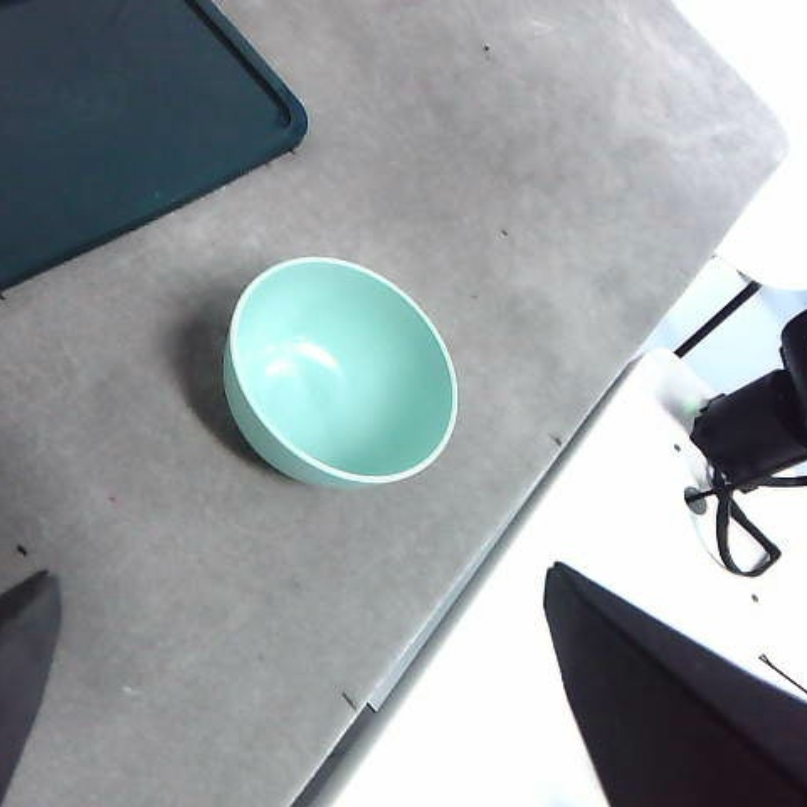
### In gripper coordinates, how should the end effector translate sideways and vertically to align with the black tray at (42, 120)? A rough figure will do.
left: 14 cm / up: 7 cm

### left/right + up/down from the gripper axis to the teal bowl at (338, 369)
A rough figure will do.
right: 2 cm / down: 6 cm

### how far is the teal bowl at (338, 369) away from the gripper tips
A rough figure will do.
about 30 cm

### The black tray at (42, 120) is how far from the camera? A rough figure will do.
about 41 cm

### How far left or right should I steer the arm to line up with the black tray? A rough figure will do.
left: 14 cm

